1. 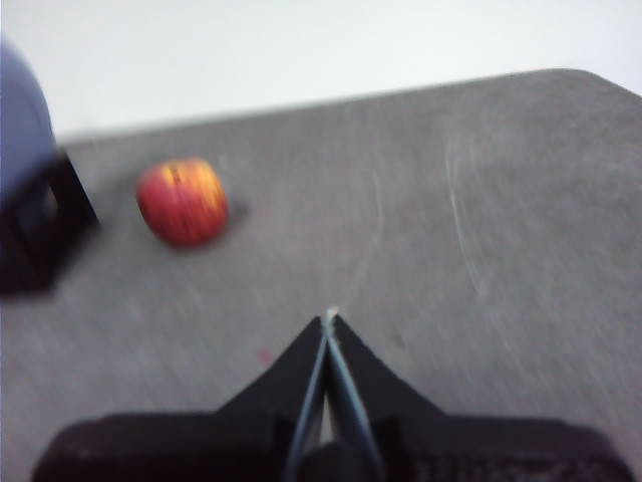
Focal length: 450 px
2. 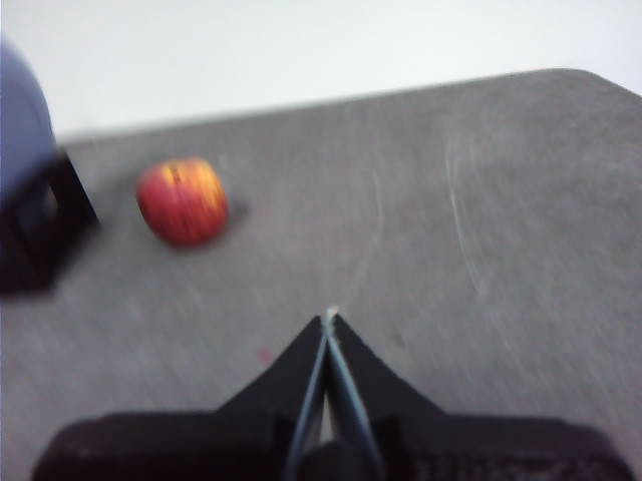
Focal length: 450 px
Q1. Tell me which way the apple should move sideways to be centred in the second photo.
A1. right

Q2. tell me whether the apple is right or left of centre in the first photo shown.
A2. left

